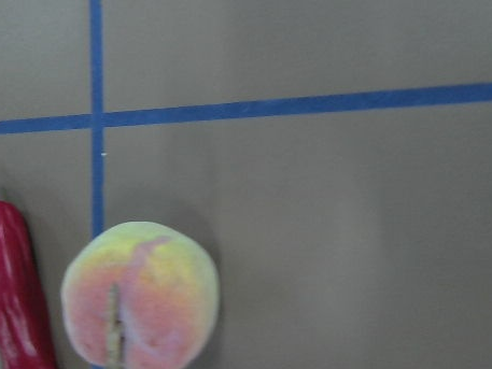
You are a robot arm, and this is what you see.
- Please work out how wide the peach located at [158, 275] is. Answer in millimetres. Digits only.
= 84
